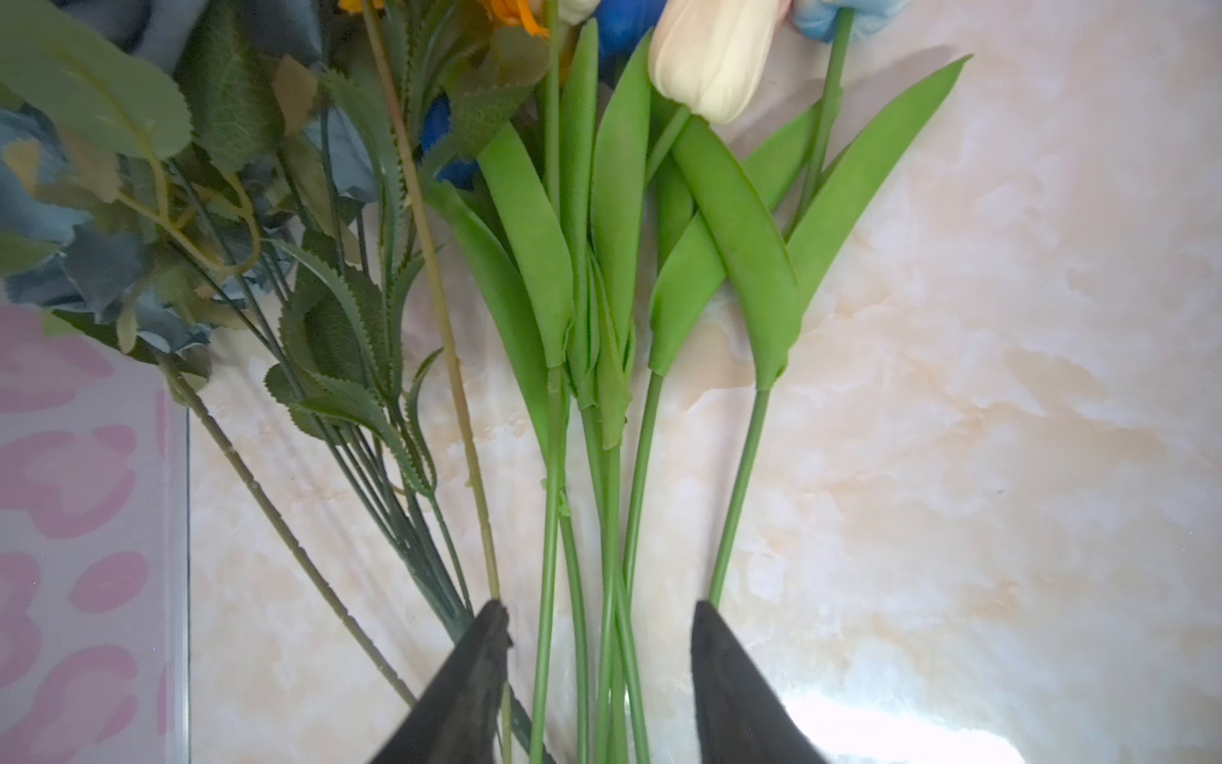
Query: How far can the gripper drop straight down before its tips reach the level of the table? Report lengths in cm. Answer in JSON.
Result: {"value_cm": 8.1}
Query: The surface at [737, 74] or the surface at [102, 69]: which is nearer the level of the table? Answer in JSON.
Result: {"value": "surface at [737, 74]"}
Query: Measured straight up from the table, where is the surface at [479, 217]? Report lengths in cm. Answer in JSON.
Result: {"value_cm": 2.7}
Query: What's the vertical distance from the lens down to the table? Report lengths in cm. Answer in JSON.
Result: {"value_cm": 17.1}
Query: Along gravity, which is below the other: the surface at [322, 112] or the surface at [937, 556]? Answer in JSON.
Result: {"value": "surface at [937, 556]"}
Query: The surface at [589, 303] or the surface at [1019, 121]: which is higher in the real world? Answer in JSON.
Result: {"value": "surface at [589, 303]"}
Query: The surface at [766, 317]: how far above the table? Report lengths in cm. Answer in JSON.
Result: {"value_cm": 2.2}
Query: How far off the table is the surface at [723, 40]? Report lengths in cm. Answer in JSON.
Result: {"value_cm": 5.1}
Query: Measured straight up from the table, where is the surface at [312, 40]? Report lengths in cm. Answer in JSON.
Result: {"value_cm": 6.5}
